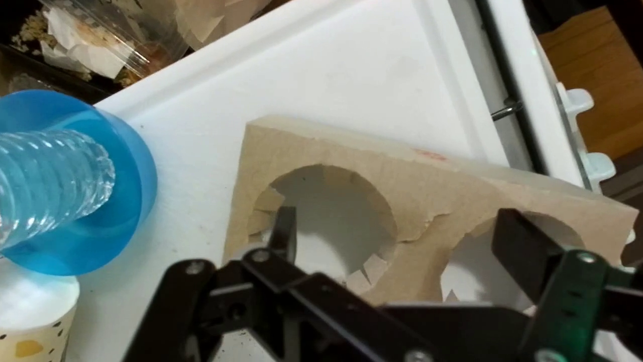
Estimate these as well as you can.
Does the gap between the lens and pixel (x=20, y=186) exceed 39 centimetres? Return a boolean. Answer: false
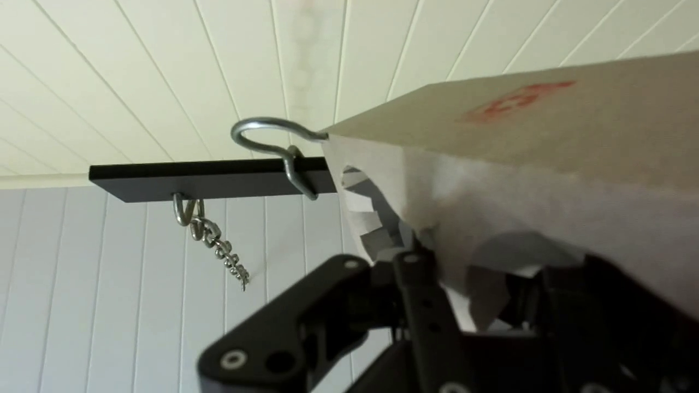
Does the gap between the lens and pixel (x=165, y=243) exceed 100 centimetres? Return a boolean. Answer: false
